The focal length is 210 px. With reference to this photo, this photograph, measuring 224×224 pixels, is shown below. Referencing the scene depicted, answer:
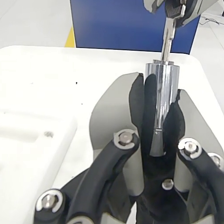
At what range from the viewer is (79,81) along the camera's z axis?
0.565 m

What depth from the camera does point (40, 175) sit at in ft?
1.199

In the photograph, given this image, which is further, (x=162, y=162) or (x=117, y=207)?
(x=162, y=162)

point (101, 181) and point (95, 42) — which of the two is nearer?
point (101, 181)

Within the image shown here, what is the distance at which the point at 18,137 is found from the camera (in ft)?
1.384

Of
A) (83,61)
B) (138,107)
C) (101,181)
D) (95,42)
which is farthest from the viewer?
(95,42)

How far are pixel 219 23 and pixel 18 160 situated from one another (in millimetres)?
2433

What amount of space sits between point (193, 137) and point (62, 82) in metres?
0.505

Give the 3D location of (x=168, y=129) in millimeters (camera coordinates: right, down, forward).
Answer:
(28, 9, 106)

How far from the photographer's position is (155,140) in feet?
0.351

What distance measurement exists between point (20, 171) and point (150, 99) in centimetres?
32.6

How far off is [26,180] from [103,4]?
510 mm

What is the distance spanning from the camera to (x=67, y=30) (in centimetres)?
187.7

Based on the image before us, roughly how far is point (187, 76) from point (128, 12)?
26.9 cm

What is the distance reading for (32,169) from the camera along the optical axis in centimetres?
37.5

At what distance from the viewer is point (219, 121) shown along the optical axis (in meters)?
0.468

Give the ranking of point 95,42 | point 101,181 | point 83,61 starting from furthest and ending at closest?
point 95,42 → point 83,61 → point 101,181

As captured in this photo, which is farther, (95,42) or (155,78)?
(95,42)

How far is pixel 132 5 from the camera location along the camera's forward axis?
61.3 cm

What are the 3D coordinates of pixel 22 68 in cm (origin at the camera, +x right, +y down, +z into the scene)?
(-23.0, -11.4, 59.4)

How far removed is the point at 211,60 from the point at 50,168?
1.690 metres

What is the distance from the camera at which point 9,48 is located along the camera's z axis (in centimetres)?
65.2

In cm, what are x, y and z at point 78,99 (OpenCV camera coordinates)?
(-7.7, -3.1, 52.3)
